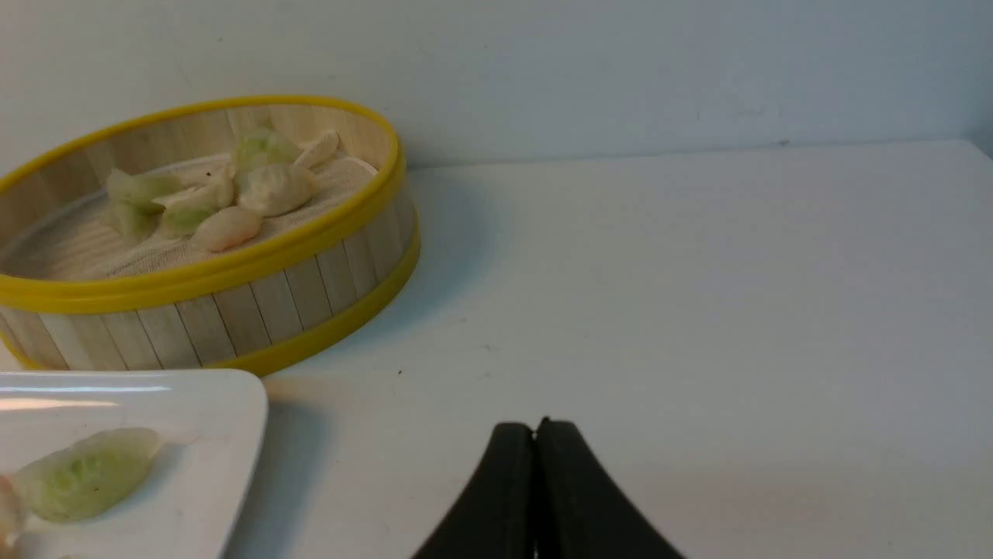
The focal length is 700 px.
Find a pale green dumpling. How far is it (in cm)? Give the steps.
Position in the image: (264, 148)
Edges: (231, 154), (291, 142)
Apparent size = sqrt((291 - 231)^2 + (154 - 142)^2) = 61 px
True size: about 4.4 cm
Distance = focal length * true size / apparent size = 700 * 4.4 / 61 = 50.5 cm
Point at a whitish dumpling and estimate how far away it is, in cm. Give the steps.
Position in the image: (277, 187)
Edges: (239, 193), (316, 186)
Apparent size = sqrt((316 - 239)^2 + (193 - 186)^2) = 77 px
True size: about 5.0 cm
Distance = focal length * true size / apparent size = 700 * 5.0 / 77 = 45.5 cm
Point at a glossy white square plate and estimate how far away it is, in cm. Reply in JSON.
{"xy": [205, 406], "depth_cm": 34.6}
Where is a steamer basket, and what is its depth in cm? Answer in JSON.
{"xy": [246, 309], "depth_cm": 36.2}
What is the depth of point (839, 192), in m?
0.493
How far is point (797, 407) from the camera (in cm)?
32.9
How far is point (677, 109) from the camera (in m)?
0.540
